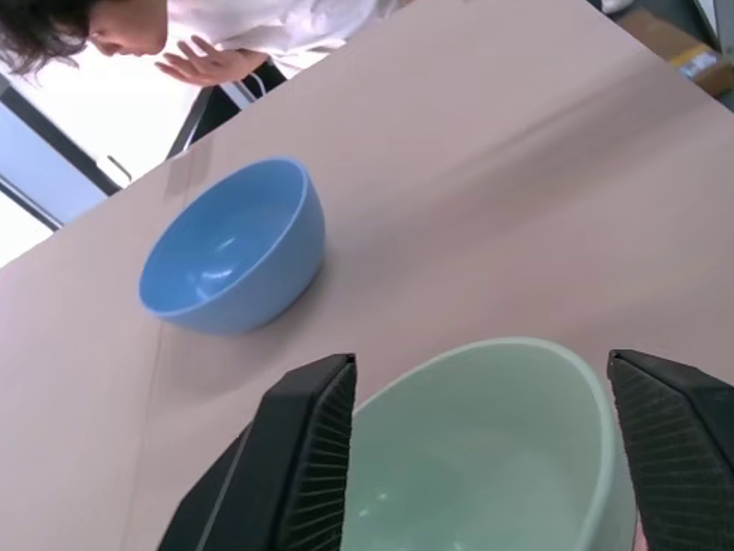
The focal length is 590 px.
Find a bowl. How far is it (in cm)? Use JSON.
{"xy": [239, 254], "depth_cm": 43.9}
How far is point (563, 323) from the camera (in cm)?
27.3
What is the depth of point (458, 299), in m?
0.32
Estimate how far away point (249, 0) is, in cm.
88.7
